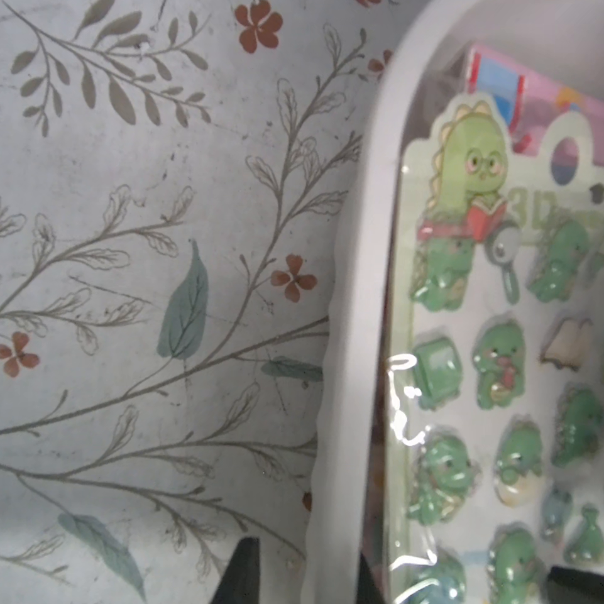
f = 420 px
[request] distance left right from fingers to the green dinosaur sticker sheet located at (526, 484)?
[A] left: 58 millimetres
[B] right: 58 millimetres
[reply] [B]
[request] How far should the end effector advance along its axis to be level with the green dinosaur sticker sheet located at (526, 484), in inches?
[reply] 0.5 inches
